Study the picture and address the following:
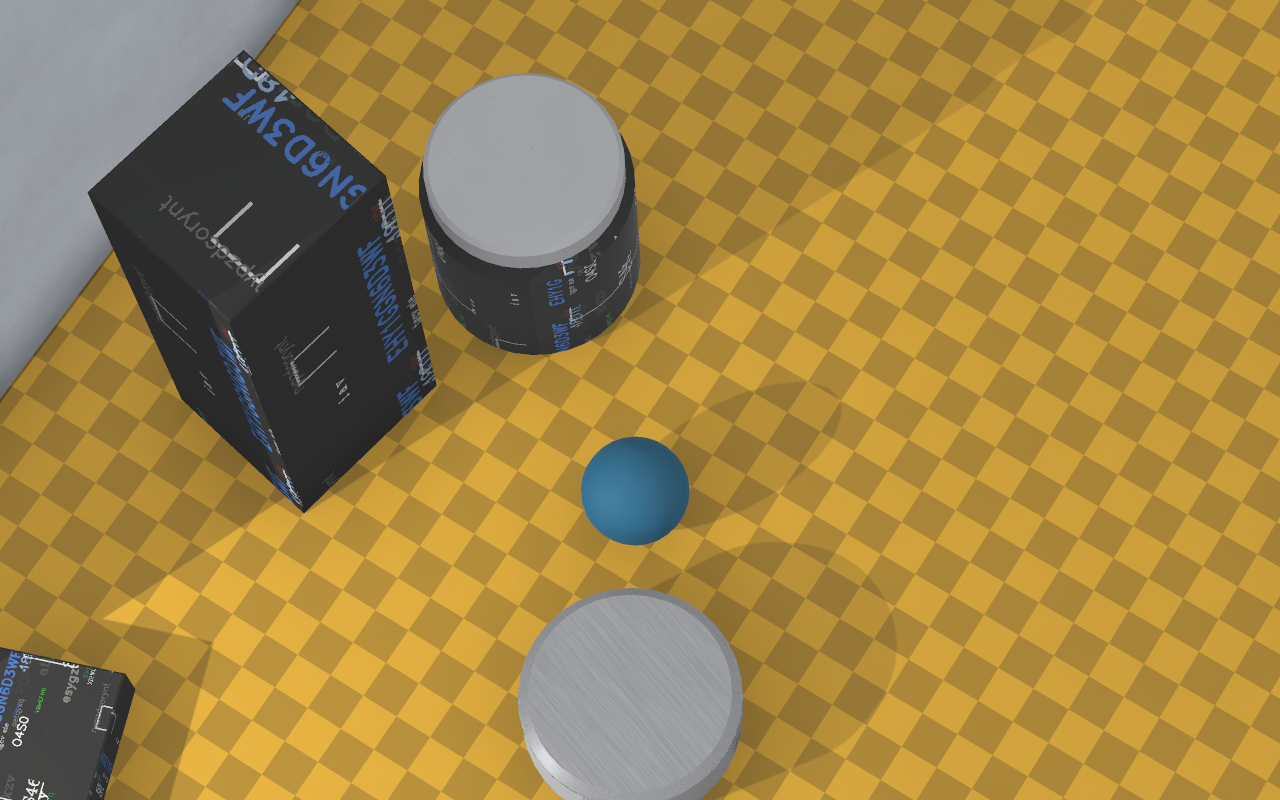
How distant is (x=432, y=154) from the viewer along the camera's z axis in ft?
4.01

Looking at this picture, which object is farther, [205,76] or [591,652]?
[205,76]

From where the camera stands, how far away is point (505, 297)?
1240mm

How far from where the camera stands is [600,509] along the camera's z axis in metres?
1.24

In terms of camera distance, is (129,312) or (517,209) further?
(129,312)

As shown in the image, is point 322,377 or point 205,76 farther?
point 205,76

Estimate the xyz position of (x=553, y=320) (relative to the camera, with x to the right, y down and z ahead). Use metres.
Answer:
(-0.034, -0.031, 1.263)

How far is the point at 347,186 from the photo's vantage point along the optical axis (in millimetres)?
1107

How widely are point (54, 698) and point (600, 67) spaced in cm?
34.7

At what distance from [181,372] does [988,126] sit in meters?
0.35

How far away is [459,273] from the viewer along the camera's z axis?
124.0cm

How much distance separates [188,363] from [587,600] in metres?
0.18

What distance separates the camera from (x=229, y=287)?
3.591 ft

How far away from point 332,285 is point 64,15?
15.0 cm

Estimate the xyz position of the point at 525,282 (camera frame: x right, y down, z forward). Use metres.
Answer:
(-0.044, -0.045, 1.225)

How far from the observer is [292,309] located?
1126 mm

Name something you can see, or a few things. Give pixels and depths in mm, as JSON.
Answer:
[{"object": "ball", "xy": [635, 490], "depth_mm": 1235}, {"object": "can", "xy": [631, 699], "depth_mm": 1213}]

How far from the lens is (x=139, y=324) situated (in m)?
1.31
